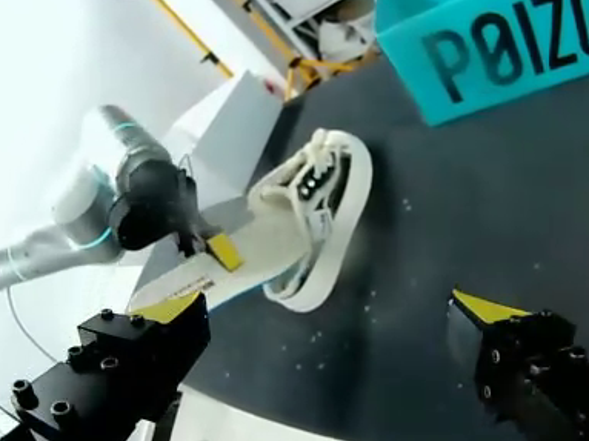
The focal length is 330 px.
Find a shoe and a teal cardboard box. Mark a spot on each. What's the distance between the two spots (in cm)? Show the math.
Shoe: at (322, 185), depth ≈ 39.1 cm
Teal cardboard box: at (540, 3), depth ≈ 26.0 cm
Difference across the image ≈ 31.2 cm
Depth difference = 39.1 - 26.0 = 13.1 cm
Distance = sqrt(difference across the image^2 + depth difference^2) = sqrt(31.2^2 + 13.1^2) = 33.8 cm
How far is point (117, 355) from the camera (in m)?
0.060
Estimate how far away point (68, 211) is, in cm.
31.6
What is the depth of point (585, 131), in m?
0.274
